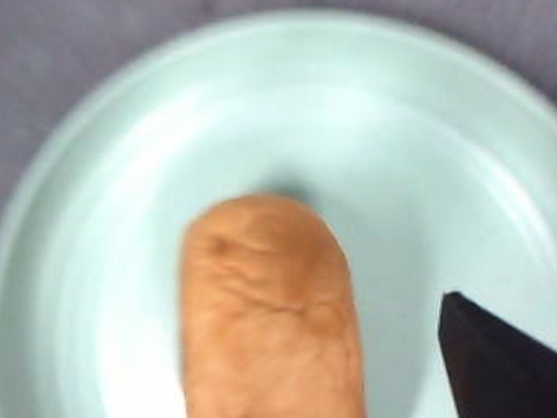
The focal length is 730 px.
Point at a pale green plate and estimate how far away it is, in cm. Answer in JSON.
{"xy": [491, 161], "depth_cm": 22.8}
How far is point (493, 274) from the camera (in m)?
0.226
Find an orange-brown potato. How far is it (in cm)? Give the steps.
Location: (271, 360)
Edge pixels: (180, 371), (361, 356)
Span in the image = sqrt((361 - 180)**2 + (371 - 356)**2) = 182 px
True span ~ 4.8 cm
Depth = focal length * true span / span in the image = 730 * 4.8 / 182 = 19.3 cm
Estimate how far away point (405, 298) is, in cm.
23.0
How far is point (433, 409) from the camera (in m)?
0.222
